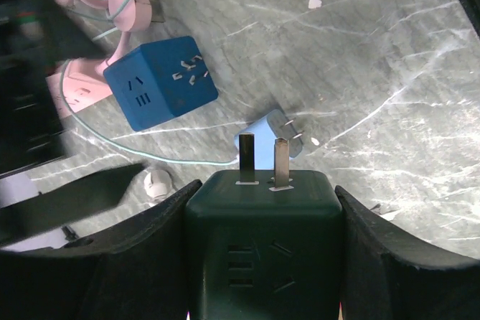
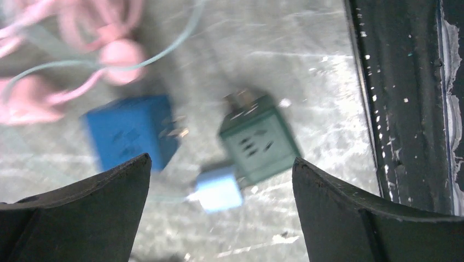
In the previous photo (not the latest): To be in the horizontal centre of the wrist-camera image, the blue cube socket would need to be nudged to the right.
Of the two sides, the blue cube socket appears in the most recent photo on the left.
